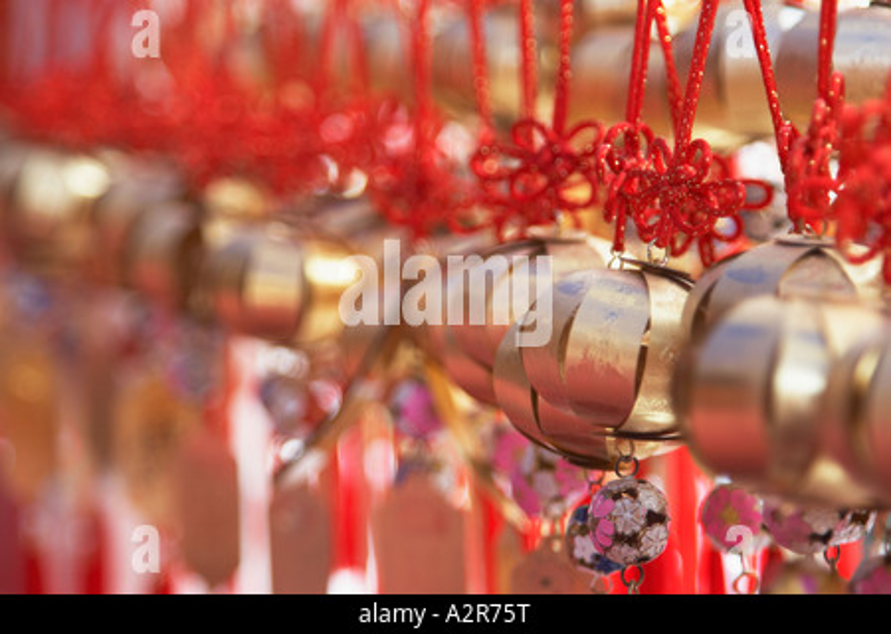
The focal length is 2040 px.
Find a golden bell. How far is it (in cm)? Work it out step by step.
Location: (598, 365)
Edges: (547, 444), (662, 270)
Apparent size = sqrt((662 - 547)**2 + (444 - 270)**2) = 209 px
Actual size ~ 4.5 cm
Distance = focal length * actual size / apparent size = 2040 * 4.5 / 209 = 43.9 cm
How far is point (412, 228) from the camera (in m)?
0.621
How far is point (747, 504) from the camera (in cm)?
48.6
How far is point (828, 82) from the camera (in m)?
0.429
